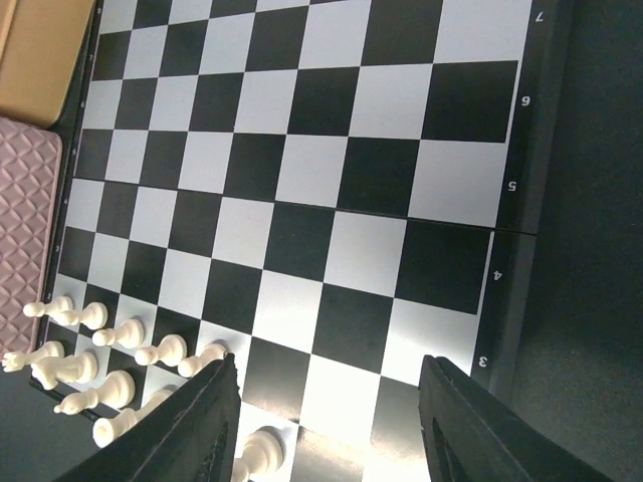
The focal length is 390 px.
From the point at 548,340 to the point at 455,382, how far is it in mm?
93

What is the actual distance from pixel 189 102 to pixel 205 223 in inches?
2.71

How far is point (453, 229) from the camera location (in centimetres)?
15.0

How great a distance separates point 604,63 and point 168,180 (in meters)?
0.205

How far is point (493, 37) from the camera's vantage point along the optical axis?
149 mm

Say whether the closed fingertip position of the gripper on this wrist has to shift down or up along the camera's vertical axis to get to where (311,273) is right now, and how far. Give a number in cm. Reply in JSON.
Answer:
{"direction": "up", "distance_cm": 1.9}

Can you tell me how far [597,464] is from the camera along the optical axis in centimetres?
13.7

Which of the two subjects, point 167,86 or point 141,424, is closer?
point 141,424

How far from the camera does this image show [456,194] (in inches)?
5.91

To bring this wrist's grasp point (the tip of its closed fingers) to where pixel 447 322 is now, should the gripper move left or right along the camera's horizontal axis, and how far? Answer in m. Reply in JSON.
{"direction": "right", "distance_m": 0.046}

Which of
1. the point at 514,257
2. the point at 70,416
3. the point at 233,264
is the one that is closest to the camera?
the point at 514,257

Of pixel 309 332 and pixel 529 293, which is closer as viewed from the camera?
pixel 529 293

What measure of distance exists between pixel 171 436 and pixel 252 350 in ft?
0.418

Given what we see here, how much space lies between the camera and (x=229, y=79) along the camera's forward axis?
203mm

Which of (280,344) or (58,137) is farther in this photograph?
(58,137)

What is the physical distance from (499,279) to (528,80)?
0.074 m

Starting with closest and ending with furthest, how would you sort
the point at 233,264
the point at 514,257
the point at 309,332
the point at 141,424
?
the point at 141,424
the point at 514,257
the point at 309,332
the point at 233,264

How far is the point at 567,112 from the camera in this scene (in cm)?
14.9

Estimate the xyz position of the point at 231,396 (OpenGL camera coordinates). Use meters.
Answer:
(-0.019, -0.034, -0.088)

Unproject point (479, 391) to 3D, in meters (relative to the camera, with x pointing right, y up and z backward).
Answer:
(0.030, -0.027, -0.072)

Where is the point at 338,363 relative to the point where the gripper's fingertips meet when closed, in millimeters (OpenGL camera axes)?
(6, -17, -70)

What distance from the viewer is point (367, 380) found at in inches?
6.27

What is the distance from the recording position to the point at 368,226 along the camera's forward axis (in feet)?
0.538

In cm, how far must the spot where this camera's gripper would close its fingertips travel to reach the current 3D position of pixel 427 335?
6.8

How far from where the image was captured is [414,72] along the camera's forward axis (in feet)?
0.528

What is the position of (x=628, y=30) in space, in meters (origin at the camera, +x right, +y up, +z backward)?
(0.114, 0.077, -0.143)

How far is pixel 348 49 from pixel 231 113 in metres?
0.066
